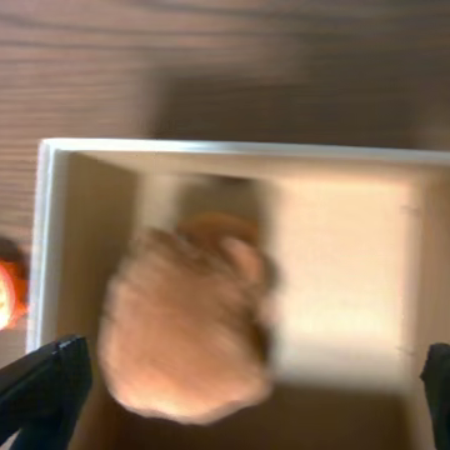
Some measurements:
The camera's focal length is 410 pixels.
### Looking at the image, does the container at pixel (378, 216) sit to the right of the end effector?
A. No B. Yes
B

### tcp to the container at pixel (378, 216) along the approach axis, how far
A. 78 mm B. 166 mm
B

